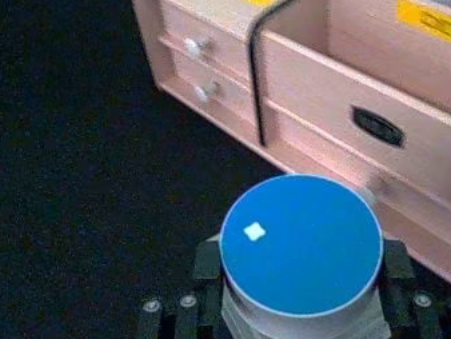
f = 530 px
**Question:** how wide the blue lid is?
A: 9 cm
B: 5 cm
**Answer:** B

**Question:** distance camera the blue lid
A: 15 cm
B: 23 cm
**Answer:** A

